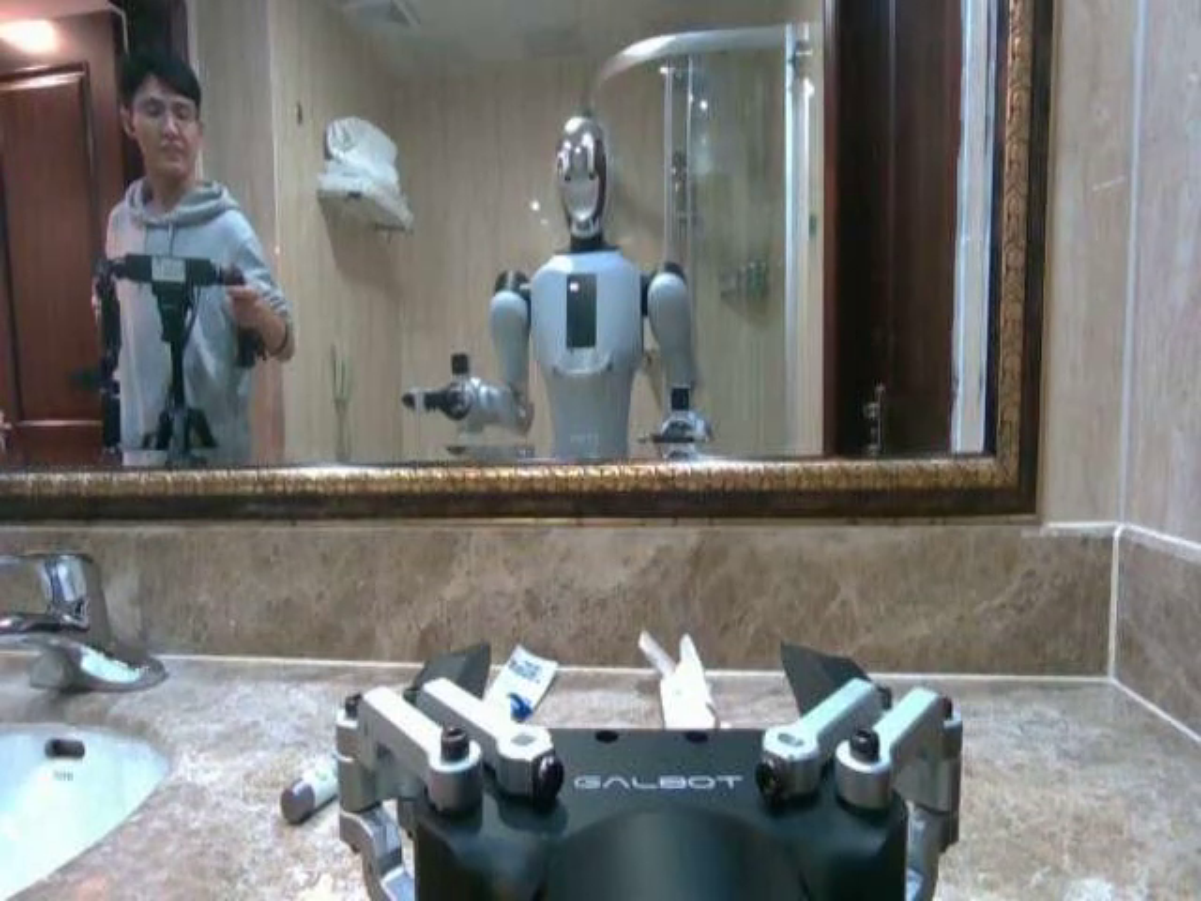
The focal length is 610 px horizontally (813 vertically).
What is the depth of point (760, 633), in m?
0.675
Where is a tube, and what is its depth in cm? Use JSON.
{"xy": [530, 678], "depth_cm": 65.6}
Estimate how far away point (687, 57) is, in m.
2.303
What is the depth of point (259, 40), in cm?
217.5
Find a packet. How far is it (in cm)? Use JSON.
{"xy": [678, 686], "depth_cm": 58.4}
